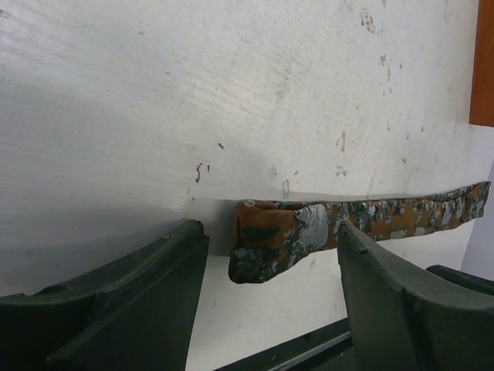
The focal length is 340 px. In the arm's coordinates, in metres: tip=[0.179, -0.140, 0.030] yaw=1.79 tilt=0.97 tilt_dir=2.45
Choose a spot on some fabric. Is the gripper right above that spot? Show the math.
Fabric: at (283, 229)
Where the gripper would land: (265, 226)
Error right in the picture: about 0.009 m
Error up in the picture: about -0.004 m
Picture right, in the arm's axes = (cos(yaw), sin(yaw)) = (cos(1.79), sin(1.79)) = (-0.217, 0.976)
Picture up, in the arm's axes = (-sin(yaw), cos(yaw)) = (-0.976, -0.217)
Move = error right * picture right + error up * picture up = 0.009 * (-0.217, 0.976) + (-0.004) * (-0.976, -0.217) = (0.002, 0.010) m
Goal = tip + move = (0.179, -0.140) + (0.002, 0.010) = (0.181, -0.130) m
Distance to move = sqrt(0.002^2 + 0.010^2) = 0.010 m
Lined up (within 0.02 m)? 0.010 < 0.02, so yes
